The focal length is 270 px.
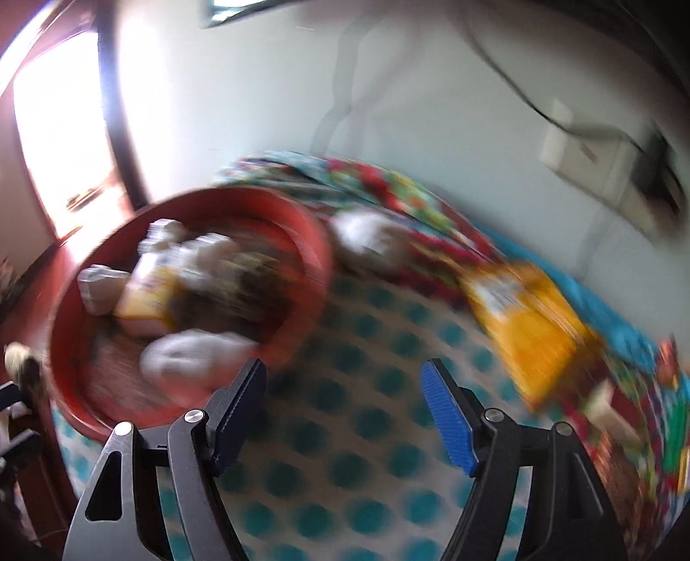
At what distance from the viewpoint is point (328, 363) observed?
17.7cm

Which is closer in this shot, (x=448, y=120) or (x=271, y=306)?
(x=271, y=306)

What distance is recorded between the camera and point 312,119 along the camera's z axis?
0.344 metres

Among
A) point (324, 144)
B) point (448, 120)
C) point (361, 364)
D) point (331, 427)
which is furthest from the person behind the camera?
point (324, 144)

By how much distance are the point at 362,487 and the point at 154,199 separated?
167.0 centimetres

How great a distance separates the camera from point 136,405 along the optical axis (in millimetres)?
132

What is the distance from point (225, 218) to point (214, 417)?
0.271 metres

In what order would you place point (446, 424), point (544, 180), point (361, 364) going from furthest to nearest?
point (544, 180) → point (361, 364) → point (446, 424)

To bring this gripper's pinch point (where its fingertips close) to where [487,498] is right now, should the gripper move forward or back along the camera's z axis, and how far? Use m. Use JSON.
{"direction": "back", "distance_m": 0.089}

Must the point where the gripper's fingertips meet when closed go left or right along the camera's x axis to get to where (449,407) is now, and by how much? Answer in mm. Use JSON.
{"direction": "right", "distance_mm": 34}

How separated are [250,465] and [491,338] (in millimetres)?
196

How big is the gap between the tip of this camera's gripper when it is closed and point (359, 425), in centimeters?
4.8

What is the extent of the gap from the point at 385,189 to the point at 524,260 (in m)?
0.182

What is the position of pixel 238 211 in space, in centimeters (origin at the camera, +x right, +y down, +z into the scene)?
(-12.6, -9.6, 28.5)

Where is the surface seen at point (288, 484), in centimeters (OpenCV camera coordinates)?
(-3.2, 10.8, 12.0)

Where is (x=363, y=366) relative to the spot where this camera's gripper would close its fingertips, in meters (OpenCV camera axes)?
(0.011, 0.013, 0.047)

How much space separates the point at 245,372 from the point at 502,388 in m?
0.171

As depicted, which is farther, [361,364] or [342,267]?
[342,267]

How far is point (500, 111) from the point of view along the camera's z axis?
0.195 m

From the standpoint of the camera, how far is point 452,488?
117mm

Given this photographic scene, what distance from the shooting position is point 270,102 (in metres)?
0.363

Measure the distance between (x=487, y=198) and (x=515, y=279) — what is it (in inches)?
4.74

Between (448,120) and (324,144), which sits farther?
(324,144)

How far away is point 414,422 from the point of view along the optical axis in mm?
149

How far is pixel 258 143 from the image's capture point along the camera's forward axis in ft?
1.451

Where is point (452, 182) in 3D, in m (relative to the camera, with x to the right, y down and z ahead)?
(0.129, -0.133, 0.284)

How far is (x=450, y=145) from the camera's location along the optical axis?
25.8 centimetres
